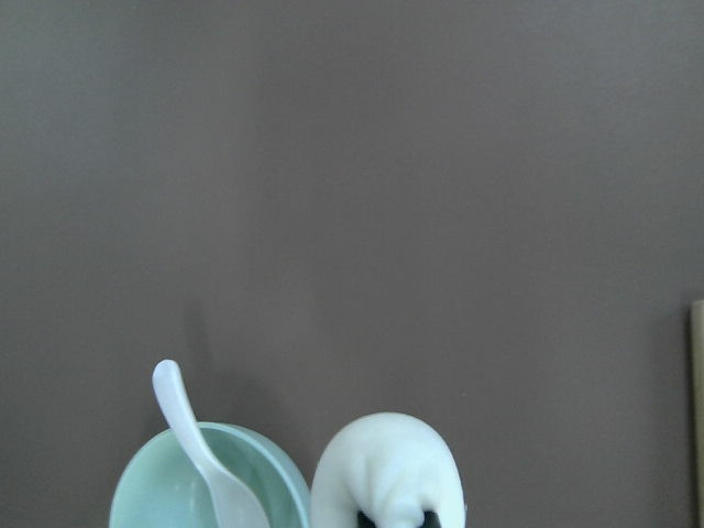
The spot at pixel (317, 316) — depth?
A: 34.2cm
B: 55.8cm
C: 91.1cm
A: 34.2cm
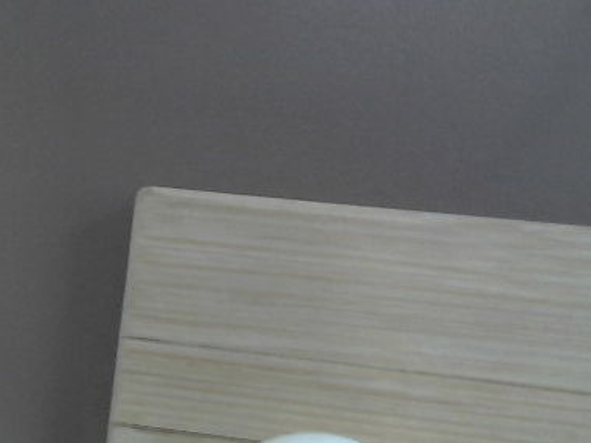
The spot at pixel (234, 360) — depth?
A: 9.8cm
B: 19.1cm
B: 19.1cm
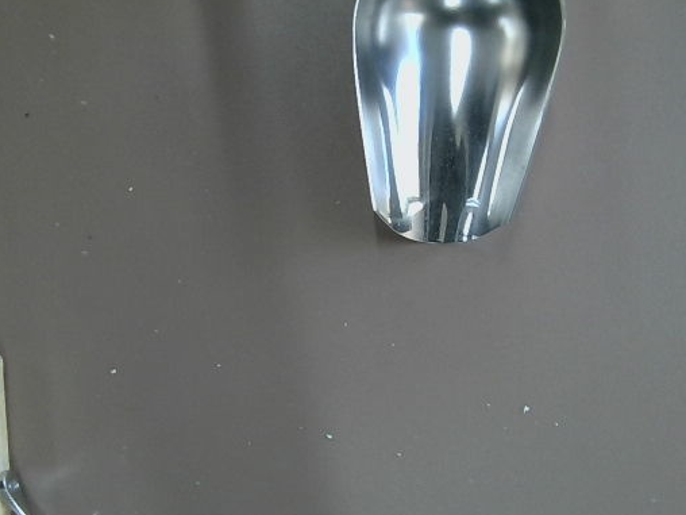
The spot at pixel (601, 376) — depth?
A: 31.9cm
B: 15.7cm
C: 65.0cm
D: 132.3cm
A: 31.9cm
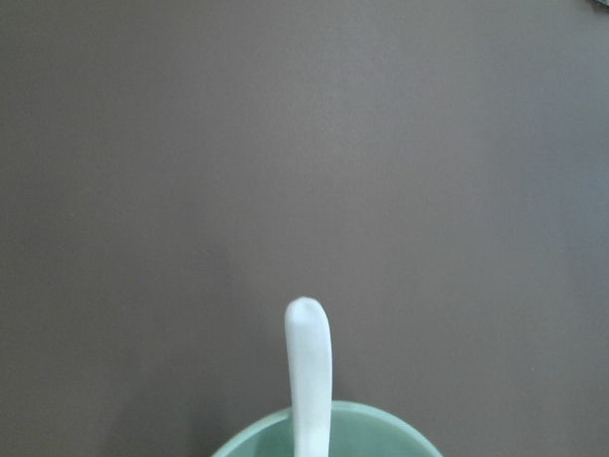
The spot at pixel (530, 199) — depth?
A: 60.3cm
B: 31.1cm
B: 31.1cm
